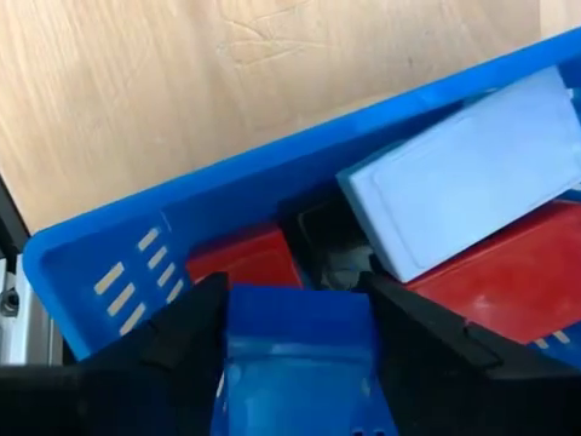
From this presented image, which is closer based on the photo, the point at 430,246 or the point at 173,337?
the point at 173,337

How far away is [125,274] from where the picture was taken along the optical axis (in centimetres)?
10.9

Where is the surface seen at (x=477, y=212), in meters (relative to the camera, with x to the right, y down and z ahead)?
(0.050, -0.001, 0.111)

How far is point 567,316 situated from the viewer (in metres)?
0.128

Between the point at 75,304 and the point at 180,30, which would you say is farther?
the point at 180,30

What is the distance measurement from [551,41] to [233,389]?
96 millimetres

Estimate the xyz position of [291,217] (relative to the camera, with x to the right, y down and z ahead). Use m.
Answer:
(0.000, 0.000, 0.141)

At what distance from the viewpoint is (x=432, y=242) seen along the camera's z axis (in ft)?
0.367

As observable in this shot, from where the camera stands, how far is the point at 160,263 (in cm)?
12.9

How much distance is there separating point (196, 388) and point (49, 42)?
0.117 m

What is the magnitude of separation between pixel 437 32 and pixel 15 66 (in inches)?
5.41

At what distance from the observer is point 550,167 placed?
4.35 inches

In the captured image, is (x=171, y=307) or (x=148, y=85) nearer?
(x=171, y=307)

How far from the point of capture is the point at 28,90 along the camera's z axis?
0.123 metres

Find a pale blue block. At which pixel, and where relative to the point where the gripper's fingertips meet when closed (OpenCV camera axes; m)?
(472, 170), offset (0.048, -0.032, 0.000)

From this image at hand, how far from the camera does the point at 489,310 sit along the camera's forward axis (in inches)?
4.94

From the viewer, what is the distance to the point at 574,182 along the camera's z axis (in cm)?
11.3

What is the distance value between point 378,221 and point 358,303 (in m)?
0.025
